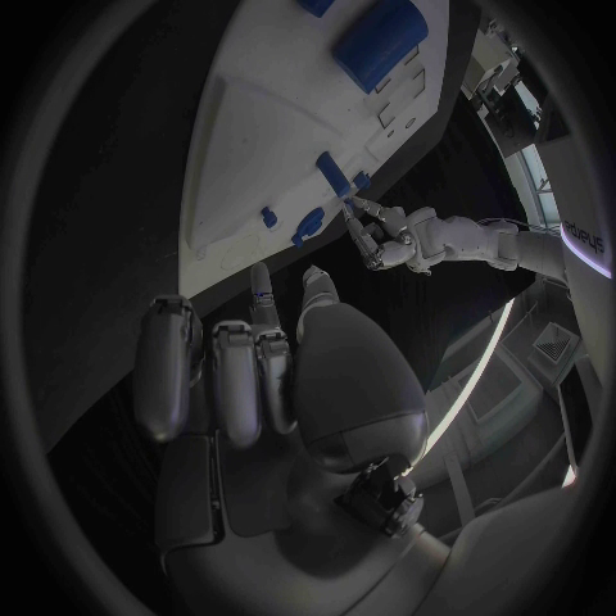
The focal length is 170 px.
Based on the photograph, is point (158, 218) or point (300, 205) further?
point (300, 205)

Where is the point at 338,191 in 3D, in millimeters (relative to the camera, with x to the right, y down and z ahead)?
(32, -89, 149)

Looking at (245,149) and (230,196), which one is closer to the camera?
(245,149)

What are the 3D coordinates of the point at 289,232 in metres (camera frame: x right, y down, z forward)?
(-0.026, -0.107, 0.298)

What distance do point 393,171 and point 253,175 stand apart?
50.2cm

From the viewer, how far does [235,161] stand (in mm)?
87

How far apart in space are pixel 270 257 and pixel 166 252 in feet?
0.74

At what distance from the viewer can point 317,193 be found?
0.23 meters

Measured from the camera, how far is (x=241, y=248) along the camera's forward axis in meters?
0.22

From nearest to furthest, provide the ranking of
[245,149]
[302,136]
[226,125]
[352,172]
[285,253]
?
1. [226,125]
2. [245,149]
3. [302,136]
4. [352,172]
5. [285,253]

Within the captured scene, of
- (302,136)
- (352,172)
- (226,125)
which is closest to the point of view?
(226,125)

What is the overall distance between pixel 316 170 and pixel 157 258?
6.63 inches

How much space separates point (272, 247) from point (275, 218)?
0.14 metres

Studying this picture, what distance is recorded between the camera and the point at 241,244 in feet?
0.68

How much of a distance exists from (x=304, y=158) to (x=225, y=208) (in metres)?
0.08

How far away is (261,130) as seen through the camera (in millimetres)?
80

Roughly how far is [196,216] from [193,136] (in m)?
0.04

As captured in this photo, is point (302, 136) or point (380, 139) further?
point (380, 139)

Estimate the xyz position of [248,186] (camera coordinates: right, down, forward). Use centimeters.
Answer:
(-4.2, -7.3, 11.5)

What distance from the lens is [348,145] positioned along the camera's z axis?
0.17 metres

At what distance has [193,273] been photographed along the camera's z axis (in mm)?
171

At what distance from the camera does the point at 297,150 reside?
0.386ft

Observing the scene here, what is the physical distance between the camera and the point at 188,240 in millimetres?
116
